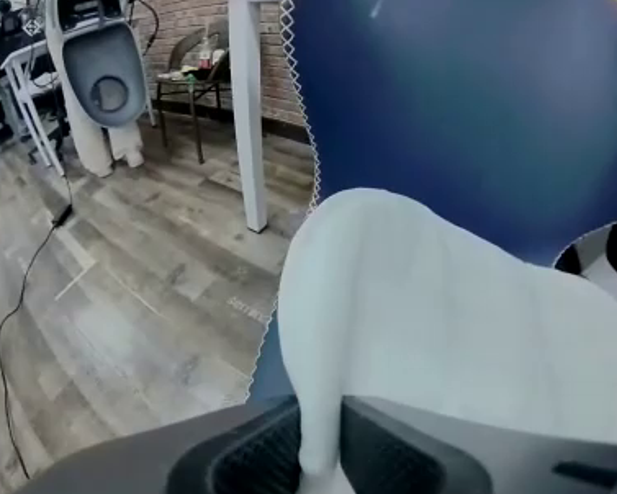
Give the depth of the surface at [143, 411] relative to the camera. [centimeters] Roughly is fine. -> 47 cm
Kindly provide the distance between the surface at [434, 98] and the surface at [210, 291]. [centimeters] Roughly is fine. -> 72 cm
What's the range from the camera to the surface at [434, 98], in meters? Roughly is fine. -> 0.20 m
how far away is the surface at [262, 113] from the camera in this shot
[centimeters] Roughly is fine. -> 146 cm
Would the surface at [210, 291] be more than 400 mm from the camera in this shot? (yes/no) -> yes
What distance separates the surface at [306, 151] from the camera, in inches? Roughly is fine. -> 54 in
